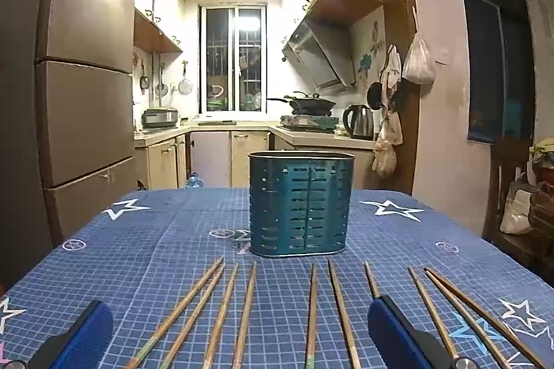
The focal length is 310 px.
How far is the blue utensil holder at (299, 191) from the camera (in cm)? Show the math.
Actual span ≈ 14.1 cm
Edge pixels: (250, 203), (349, 203)
Span in the image = 349 − 250 = 99 px
Distance = focal length × actual span / span in the image = 310 × 14.1 / 99 = 44.2 cm
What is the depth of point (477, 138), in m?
1.300
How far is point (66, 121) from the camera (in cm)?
73.4
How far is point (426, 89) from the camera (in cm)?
121.4
